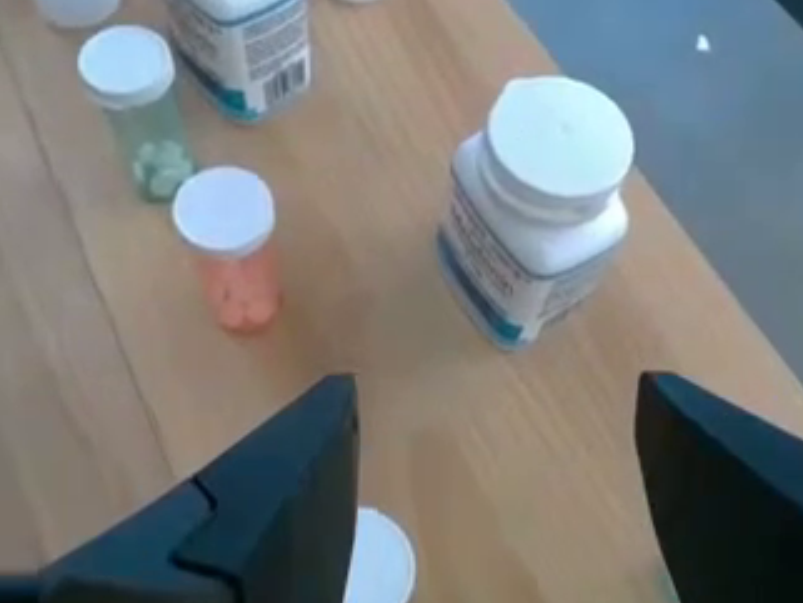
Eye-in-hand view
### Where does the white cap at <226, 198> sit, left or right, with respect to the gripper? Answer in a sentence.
For alignment with the white cap at <226, 198>, the direction of travel is left.

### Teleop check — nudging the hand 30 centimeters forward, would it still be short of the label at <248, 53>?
no

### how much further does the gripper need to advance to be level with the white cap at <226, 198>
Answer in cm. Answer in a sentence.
The white cap at <226, 198> lies ahead of the gripper tips, along the gripper axis, by 11.5 centimeters.

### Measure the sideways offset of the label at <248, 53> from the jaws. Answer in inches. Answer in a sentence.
The sideways correction needed to align the end effector with the label at <248, 53> is 2.9 inches to the left.

